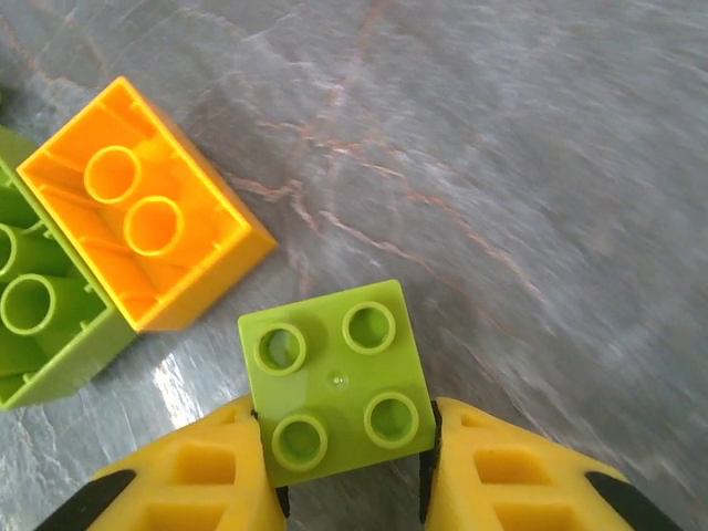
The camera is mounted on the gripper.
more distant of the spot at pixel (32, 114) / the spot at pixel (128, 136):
the spot at pixel (32, 114)
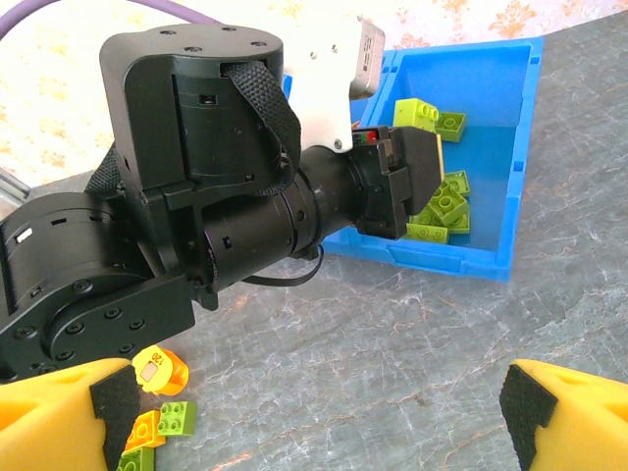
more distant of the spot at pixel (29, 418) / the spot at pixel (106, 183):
the spot at pixel (106, 183)
